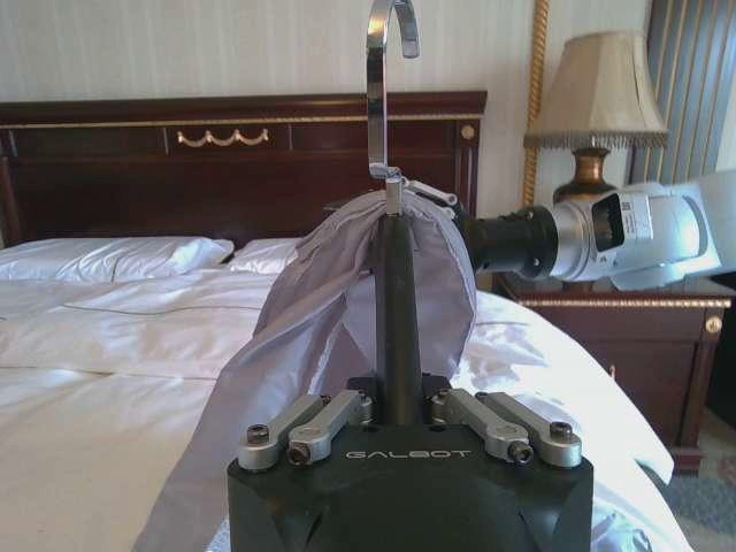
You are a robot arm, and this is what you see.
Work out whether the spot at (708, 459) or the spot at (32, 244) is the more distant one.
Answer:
spot at (32, 244)
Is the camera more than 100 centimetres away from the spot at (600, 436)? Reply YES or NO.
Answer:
NO.
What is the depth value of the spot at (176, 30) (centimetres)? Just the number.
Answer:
168
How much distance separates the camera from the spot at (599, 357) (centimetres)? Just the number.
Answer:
135
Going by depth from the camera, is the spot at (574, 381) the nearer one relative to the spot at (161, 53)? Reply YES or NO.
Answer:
YES.
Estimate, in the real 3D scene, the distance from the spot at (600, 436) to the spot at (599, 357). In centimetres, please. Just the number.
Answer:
81
